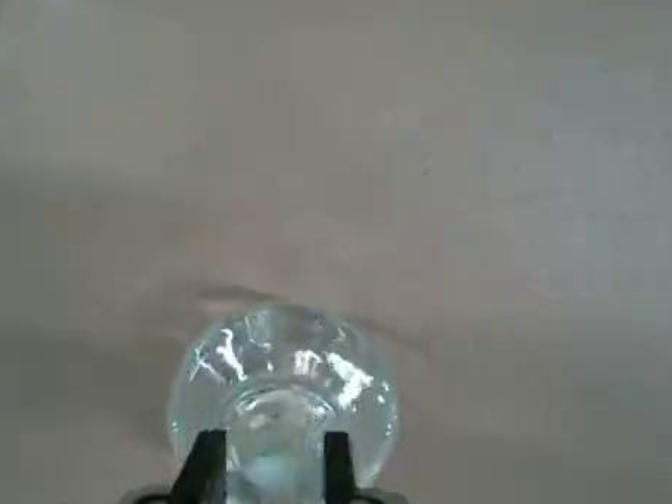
Tell me the distance between the camera and the spot at <450, 44>. Give it in cm. Reply in plain English. Measured from the camera, the spot at <450, 44> is 22.8 centimetres away.
How far is the spot at <108, 307> from me, looking through this camera, in cm? Reply in plain English. From where the picture was taken, the spot at <108, 307> is about 22.4 centimetres away.
The spot at <77, 38> is how far from the camera, in cm? Reply in plain English. Looking through the camera, the spot at <77, 38> is about 21.3 centimetres away.
Please determine how far apart the spot at <111, 37> and the spot at <108, 307> are. Give it in cm. Reply in plain English. The Euclidean distance from the spot at <111, 37> to the spot at <108, 307> measures 10.5 centimetres.
What's the distance from my viewpoint to the spot at <506, 265>, in cm? Reply in plain English. The spot at <506, 265> lies at roughly 24.0 centimetres from the camera.
How far does the camera sit from the spot at <571, 15>, in cm? Reply in plain English. The spot at <571, 15> appears at a camera distance of 23.2 centimetres.
Tell me how far into the scene the spot at <111, 37> sits, measured from the camera. Give it in cm. Reply in plain English. In this image, the depth of the spot at <111, 37> is roughly 21.4 centimetres.
Please tell me the depth of the spot at <15, 378> as seen from the camera. Give it in cm. Reply in plain English. From the viewpoint of this photo, the spot at <15, 378> is 22.3 centimetres away.
